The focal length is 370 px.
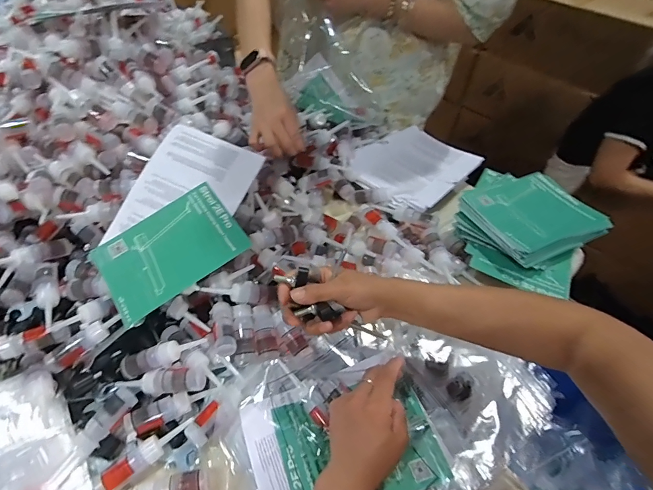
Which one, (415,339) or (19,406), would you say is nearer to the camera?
(19,406)

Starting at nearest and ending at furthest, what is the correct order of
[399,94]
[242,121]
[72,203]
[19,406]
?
[19,406]
[72,203]
[242,121]
[399,94]

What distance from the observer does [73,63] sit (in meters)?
0.527

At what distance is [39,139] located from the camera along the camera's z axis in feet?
1.724

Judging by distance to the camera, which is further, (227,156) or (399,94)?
(399,94)

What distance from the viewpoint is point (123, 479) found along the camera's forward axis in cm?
35.4

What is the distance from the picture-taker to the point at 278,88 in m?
0.567

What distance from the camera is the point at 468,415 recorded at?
18.40 inches

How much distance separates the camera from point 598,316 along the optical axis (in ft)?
1.324

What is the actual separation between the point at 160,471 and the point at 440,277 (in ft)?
1.429

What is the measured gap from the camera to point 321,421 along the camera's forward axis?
422 mm

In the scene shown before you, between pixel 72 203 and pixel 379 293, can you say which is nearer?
pixel 379 293

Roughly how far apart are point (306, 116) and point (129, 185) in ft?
1.160

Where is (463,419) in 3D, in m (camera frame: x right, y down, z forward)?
(0.163, 0.212, 0.464)

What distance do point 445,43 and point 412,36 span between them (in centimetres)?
8.5

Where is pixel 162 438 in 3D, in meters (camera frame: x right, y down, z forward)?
(-0.181, 0.212, 0.386)

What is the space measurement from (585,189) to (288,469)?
1.333m

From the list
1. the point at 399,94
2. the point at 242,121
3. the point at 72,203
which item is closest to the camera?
the point at 72,203

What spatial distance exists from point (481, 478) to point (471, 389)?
0.096 metres

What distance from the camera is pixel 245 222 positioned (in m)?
0.549

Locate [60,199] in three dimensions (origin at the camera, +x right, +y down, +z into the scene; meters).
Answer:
(-0.366, -0.063, 0.471)

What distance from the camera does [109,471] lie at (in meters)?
0.356

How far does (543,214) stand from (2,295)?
771mm
